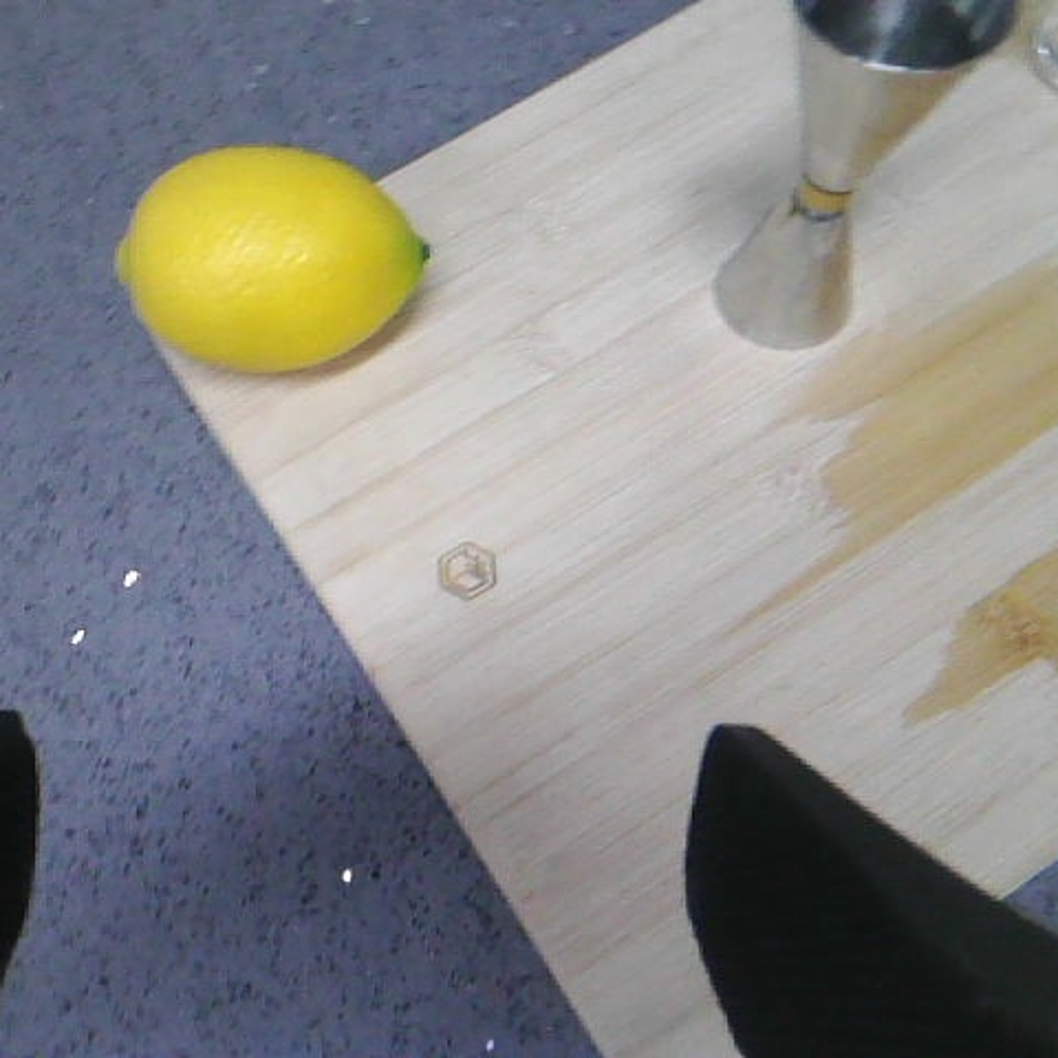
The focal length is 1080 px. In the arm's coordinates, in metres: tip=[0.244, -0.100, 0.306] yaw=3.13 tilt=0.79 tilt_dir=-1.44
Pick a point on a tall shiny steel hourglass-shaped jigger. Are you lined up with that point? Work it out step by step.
Tall shiny steel hourglass-shaped jigger: pixel (882, 60)
Spot straight below the gripper: (445, 902)
Gap right in the picture: about 0.101 m
Gap up in the picture: about 0.166 m
Picture right, in the arm's axes = (cos(yaw), sin(yaw)) = (cos(3.13), sin(3.13)) = (-1.000, 0.012)
Picture up, in the arm's axes = (-sin(yaw), cos(yaw)) = (-0.012, -1.000)
Move = gap right * picture right + gap up * picture up = 0.101 * (-1.000, 0.012) + 0.166 * (-0.012, -1.000) = (-0.103, -0.165) m
Goal = tip + move = (0.244, -0.100) + (-0.103, -0.165) = (0.141, -0.265) m
Length of the move = sqrt((-0.103)^2 + (-0.165)^2) = 0.195 m
Lined up (within 0.02 m)? 0.195 >= 0.02, so no
